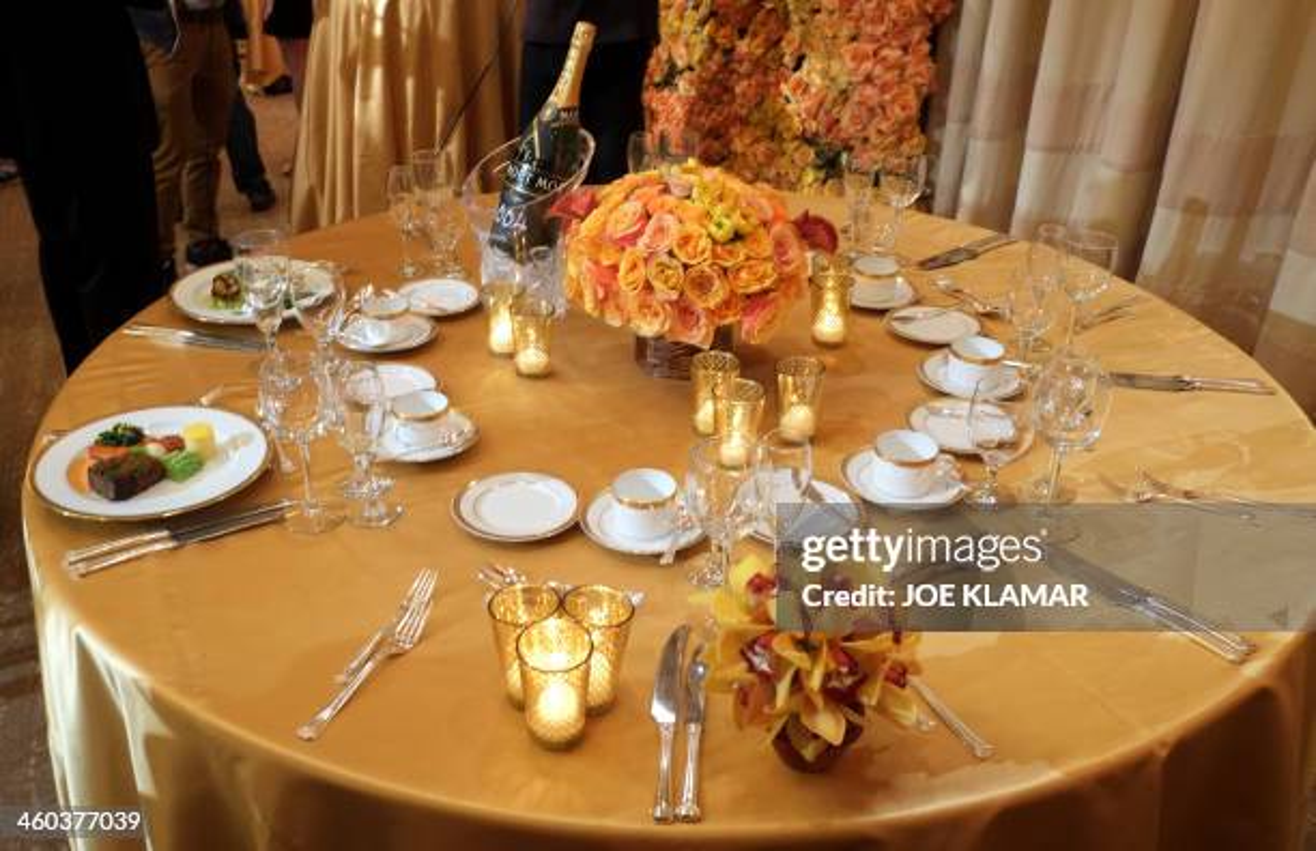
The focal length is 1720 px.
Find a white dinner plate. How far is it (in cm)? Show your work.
Position in the image: (166, 493)
Opposite edges: (33, 484), (267, 448)
Span in pixels = sqrt((267 - 33)^2 + (484 - 448)^2) = 237 px
True span: about 24.8 cm
Depth = focal length * true span / span in pixels = 1720 * 24.8 / 237 = 180.0 cm
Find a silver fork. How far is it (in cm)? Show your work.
Position in the image: (381, 654)
Opposite edges: (302, 740), (431, 604)
Span in pixels = sqrt((431 - 302)^2 + (740 - 604)^2) = 187 px
True span: about 17.4 cm
Depth = focal length * true span / span in pixels = 1720 * 17.4 / 187 = 160.0 cm
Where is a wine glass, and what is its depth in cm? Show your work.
Position in the image: (297, 426)
Opposite edges: (284, 353), (317, 534)
Span in pixels = sqrt((317 - 284)^2 + (534 - 353)^2) = 184 px
True span: about 18.9 cm
Depth = focal length * true span / span in pixels = 1720 * 18.9 / 184 = 176.7 cm
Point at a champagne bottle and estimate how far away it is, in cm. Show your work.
Position in the image: (542, 157)
Opposite edges: (508, 254), (592, 24)
Span in pixels = sqrt((592 - 508)^2 + (254 - 24)^2) = 245 px
True span: about 30.8 cm
Depth = focal length * true span / span in pixels = 1720 * 30.8 / 245 = 216.2 cm
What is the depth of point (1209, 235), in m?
2.849
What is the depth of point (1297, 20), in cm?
267.6
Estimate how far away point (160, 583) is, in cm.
165.5
